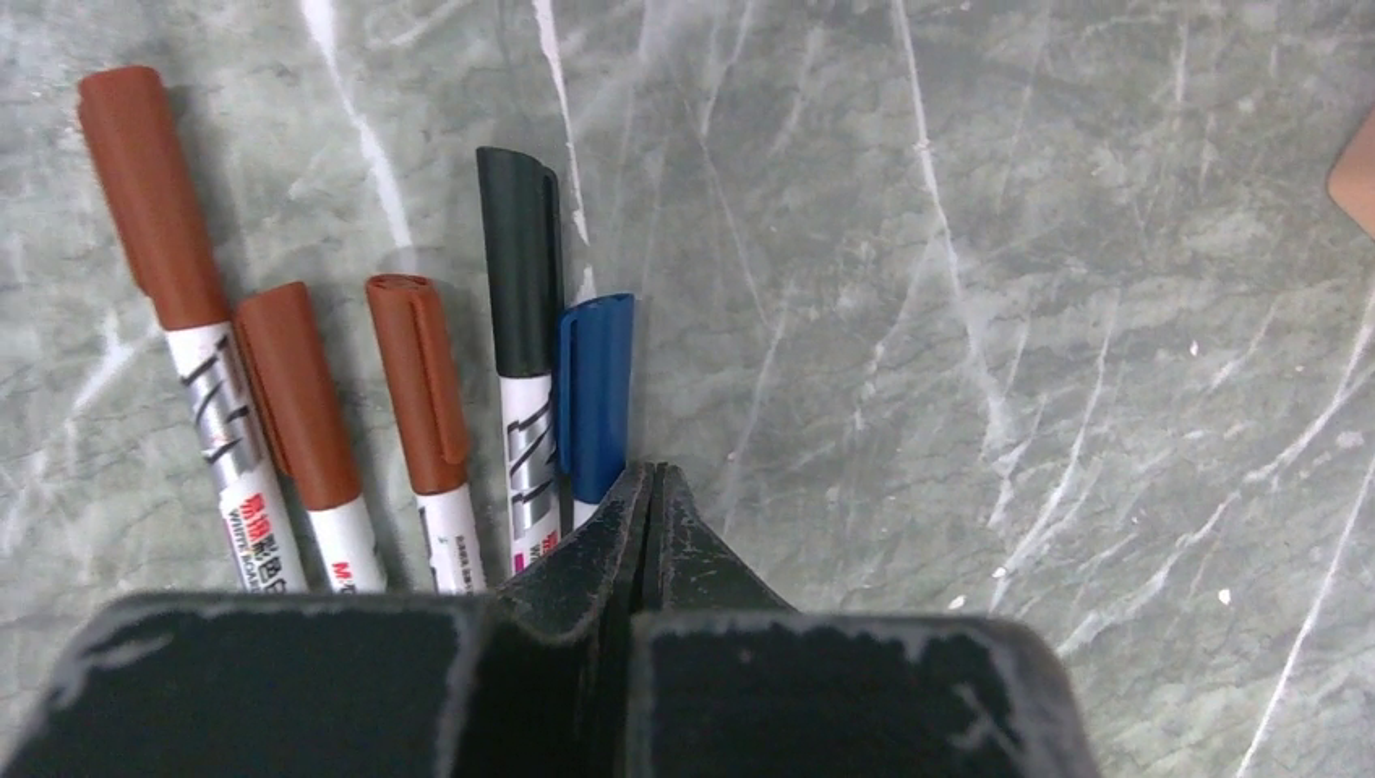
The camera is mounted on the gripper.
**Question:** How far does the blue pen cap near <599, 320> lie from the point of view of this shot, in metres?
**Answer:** About 0.133 m.

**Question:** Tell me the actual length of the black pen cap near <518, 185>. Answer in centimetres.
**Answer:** About 4.0 cm.

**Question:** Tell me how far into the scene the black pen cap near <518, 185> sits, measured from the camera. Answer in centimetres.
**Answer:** About 12.4 cm.

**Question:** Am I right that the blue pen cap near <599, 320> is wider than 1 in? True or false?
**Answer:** False.

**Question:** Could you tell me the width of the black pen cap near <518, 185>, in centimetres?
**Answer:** About 1.3 cm.

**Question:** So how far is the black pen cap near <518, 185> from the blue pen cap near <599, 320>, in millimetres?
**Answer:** About 28 mm.

